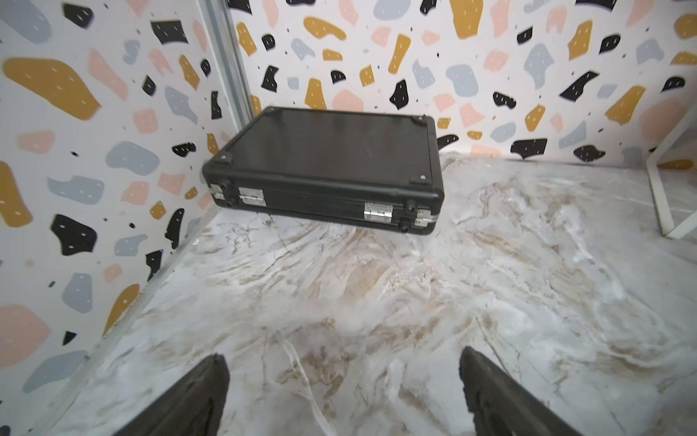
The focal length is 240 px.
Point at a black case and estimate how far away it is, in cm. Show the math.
Pixel: (327, 165)
Edges: (223, 147), (441, 177)
Size in the image = sqrt((441 - 223)^2 + (177 - 147)^2) = 220 px
Real size ≈ 28.4 cm
Distance from the camera = focal length * real size / size in the image = 240 * 28.4 / 220 = 31.0 cm
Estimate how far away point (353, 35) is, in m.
0.36
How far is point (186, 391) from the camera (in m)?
0.07
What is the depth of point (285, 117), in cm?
39.3
